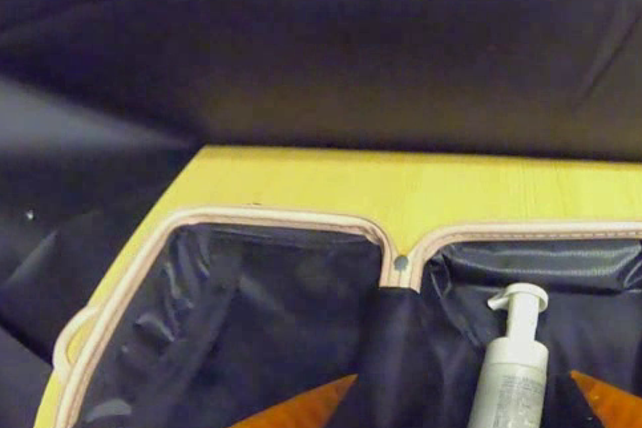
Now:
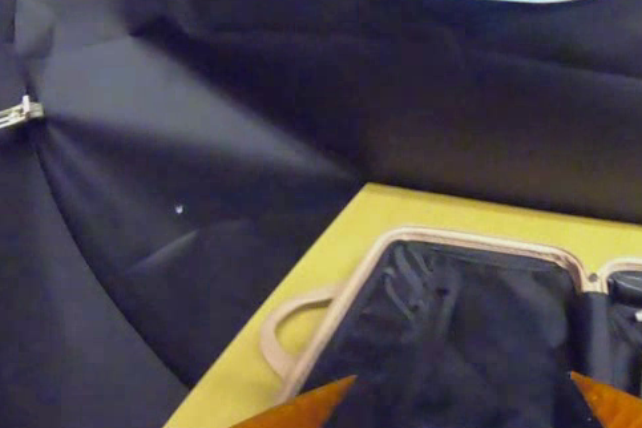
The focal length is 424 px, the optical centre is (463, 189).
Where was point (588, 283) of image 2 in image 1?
[391, 272]
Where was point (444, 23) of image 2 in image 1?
out of view
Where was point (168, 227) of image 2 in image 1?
[27, 236]
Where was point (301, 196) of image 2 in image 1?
[134, 177]
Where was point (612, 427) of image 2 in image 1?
on the gripper
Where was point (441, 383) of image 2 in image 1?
[214, 411]
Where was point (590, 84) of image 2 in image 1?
out of view
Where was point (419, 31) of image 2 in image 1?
out of view
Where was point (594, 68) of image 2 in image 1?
out of view
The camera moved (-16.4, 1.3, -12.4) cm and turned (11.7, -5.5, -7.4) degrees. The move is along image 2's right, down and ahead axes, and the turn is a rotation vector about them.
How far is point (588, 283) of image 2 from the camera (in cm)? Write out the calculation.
Match in image 1: (391, 272)
Lens distortion: too large to triangulate
Depth ≈ 41.1 cm
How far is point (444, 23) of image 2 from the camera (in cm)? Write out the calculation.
Match in image 1: out of view, so can't triangulate
Depth ≈ 40.7 cm
